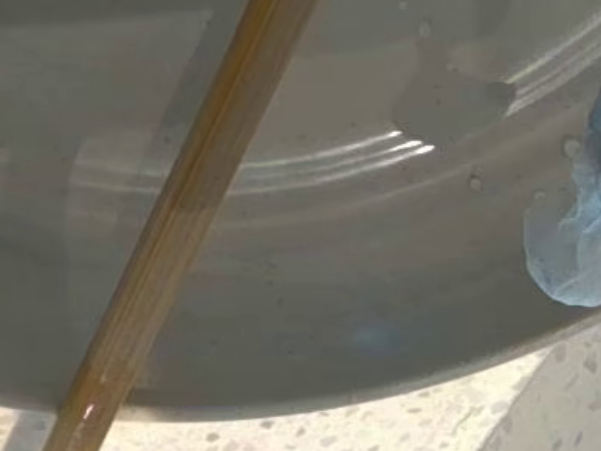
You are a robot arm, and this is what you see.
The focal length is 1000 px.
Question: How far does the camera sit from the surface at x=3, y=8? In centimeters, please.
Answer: 12.9 centimeters.

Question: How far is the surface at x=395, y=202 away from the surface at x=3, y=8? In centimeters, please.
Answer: 6.8 centimeters.

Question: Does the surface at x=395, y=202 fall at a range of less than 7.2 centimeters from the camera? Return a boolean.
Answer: False

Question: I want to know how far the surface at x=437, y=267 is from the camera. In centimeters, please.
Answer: 16.2 centimeters.

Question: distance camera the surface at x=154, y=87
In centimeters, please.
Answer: 14.2 centimeters.

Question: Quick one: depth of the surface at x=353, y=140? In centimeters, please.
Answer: 15.7 centimeters.

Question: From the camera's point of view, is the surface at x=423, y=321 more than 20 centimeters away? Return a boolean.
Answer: False

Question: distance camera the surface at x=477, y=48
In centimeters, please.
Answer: 15.6 centimeters.

